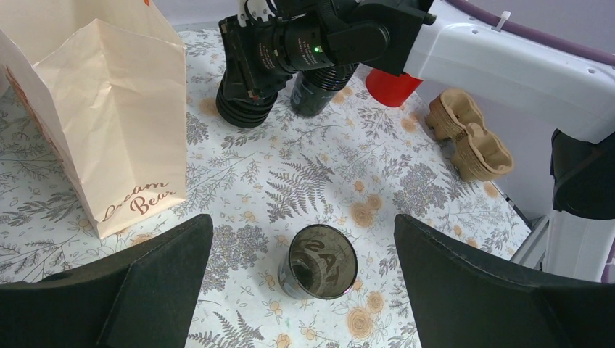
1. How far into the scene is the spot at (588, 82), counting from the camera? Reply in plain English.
Somewhere near 0.244 m.
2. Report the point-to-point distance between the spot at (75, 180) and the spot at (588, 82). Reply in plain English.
Approximately 0.433 m.
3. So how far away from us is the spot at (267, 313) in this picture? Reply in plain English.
Around 0.405 m.
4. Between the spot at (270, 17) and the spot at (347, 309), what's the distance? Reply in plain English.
Estimated: 0.396 m.
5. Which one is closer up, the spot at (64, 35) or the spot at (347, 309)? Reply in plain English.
The spot at (64, 35) is in front.
